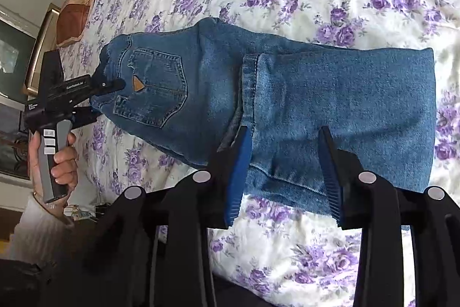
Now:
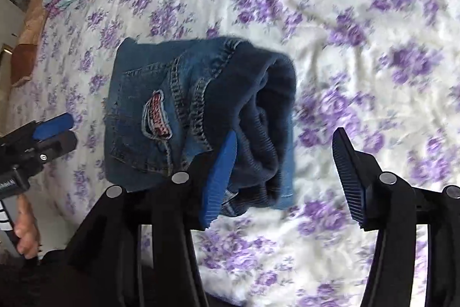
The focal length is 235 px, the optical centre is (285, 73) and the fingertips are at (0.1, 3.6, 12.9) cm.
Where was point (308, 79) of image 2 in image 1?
[448, 85]
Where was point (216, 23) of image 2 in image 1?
[343, 3]
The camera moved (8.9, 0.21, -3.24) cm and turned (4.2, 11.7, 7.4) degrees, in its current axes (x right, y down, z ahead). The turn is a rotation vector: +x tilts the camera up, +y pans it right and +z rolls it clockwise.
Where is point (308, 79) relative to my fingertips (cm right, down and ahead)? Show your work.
Same point in image 1: (448, 85)
Lens distortion: too large to triangulate
Depth ≈ 23.3 cm
Right of the camera = (x - centre x) * depth / focal length = (308 - 285) * 23.3 / 235 = 2.3 cm
Down from the camera = (y - centre y) * depth / focal length = (79 - 73) * 23.3 / 235 = 0.6 cm
Offset = (right, down, depth) - fingertips = (2.3, 0.6, 23.3) - (0.1, 3.6, 12.9) = (2.2, -3.0, 10.4) cm
Between the fingers? no
